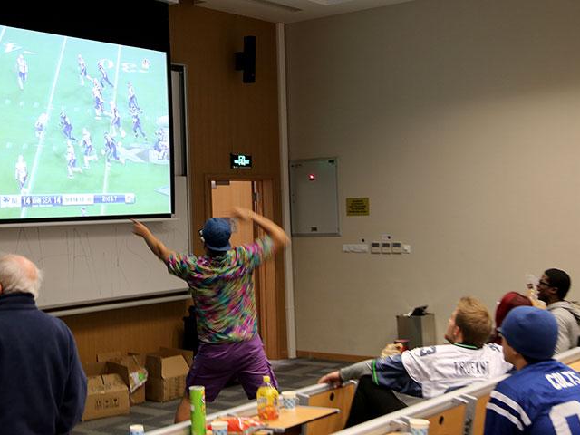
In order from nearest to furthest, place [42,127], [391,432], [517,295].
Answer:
[391,432] < [517,295] < [42,127]

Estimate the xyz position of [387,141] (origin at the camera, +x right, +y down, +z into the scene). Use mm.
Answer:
(982, -764, 8329)

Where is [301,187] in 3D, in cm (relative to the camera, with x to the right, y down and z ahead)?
(12, -33, 888)

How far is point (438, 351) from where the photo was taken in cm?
377

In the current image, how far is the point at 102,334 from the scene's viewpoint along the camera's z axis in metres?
6.89

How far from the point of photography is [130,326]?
7.15 metres

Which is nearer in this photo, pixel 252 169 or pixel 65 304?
pixel 65 304

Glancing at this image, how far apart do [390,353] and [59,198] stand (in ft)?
11.0

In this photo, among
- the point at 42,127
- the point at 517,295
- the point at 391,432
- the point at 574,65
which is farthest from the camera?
the point at 574,65

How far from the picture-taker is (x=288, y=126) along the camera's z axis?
29.4 feet

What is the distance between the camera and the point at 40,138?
20.2 feet

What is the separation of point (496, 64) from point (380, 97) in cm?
122

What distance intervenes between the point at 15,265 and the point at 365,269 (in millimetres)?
5882

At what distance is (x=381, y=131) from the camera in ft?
27.4

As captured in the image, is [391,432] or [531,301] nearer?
[391,432]

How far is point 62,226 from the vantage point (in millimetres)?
6378

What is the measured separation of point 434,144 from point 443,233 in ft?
2.85

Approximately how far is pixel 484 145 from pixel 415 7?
60.9 inches

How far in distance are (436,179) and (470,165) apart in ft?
1.22

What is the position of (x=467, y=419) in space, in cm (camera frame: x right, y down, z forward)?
(75, 85, 351)

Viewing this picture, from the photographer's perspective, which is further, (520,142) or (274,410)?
(520,142)

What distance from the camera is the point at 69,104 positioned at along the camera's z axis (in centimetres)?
638

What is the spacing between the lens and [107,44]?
672cm
